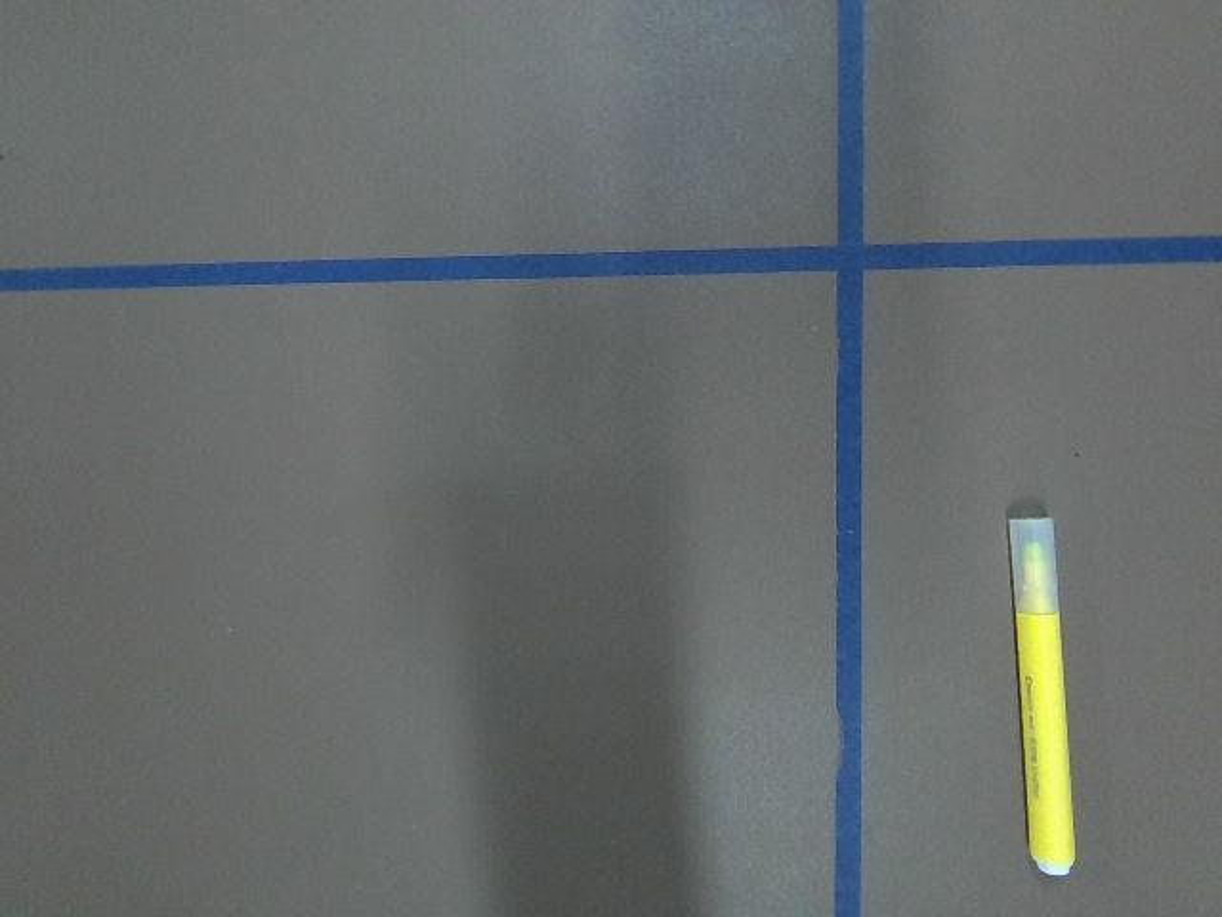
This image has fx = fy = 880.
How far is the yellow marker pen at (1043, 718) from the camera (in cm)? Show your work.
Real size ≈ 13.6 cm
Edge pixels: (1031, 518), (1053, 873)
Apparent size = √((1053 - 1031)² + (873 - 518)²) = 356 px
Distance from the camera = focal length · real size / apparent size = 880 · 13.6 / 356 = 33.6 cm
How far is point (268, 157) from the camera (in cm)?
38.8
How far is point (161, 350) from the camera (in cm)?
39.4
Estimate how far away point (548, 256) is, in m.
0.371
